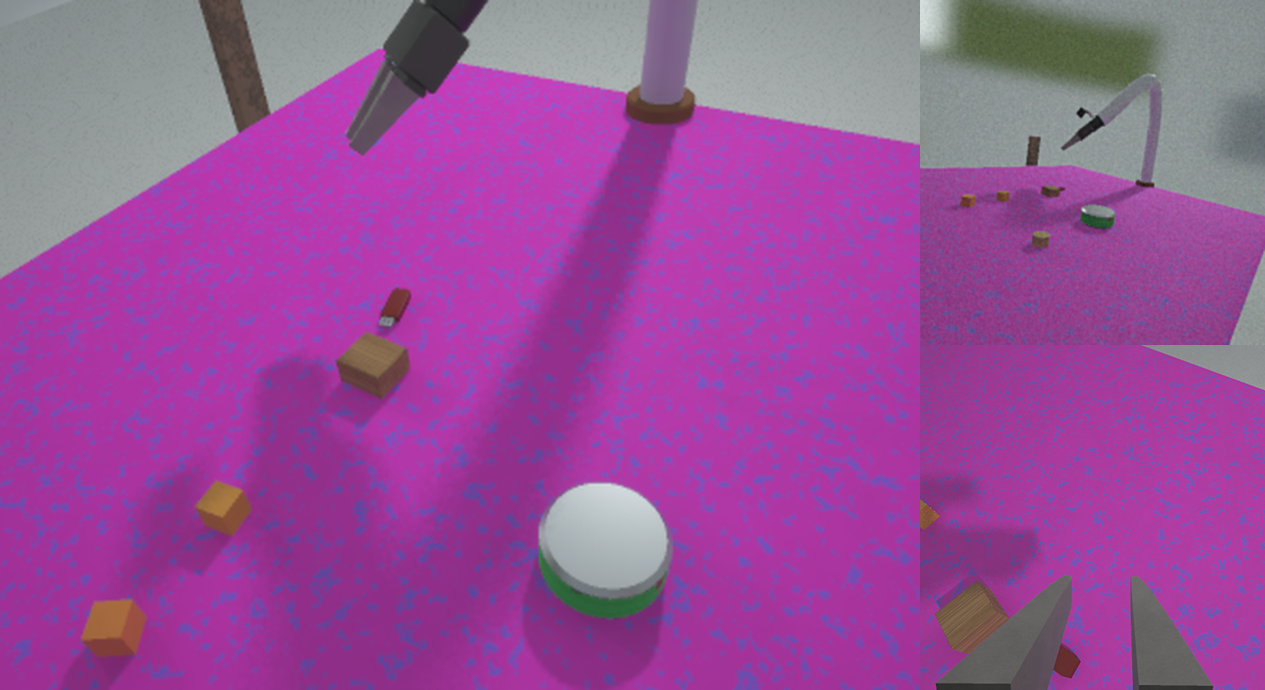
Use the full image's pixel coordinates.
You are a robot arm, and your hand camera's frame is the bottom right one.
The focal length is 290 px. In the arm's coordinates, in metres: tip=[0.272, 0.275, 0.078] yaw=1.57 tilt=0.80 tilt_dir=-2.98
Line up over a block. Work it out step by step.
Block: at (971, 617)
Where the gripper would land if lowered straight down: (1136, 643)
Gap right in the picture ≈ -0.145 m
Gap up in the picture ≈ 0.020 m
Picture right, in the arm's axes = (cos(yaw), sin(yaw)) = (cos(1.57), sin(1.57)) = (0.001, 1.000)
Picture up, in the arm's axes = (-sin(yaw), cos(yaw)) = (-1.000, 0.001)
Move = gap right · picture right + gap up · picture up = -0.145 · (0.001, 1.000) + 0.020 · (-1.000, 0.001) = (-0.020, -0.145) m
Target = tip + move = (0.272, 0.275) + (-0.020, -0.145) = (0.252, 0.130) m
Distance to move = √((-0.020)² + (-0.145)²) = 0.146 m
Lined up to begin with (within 0.02 m)? 0.146 ≥ 0.02, so no
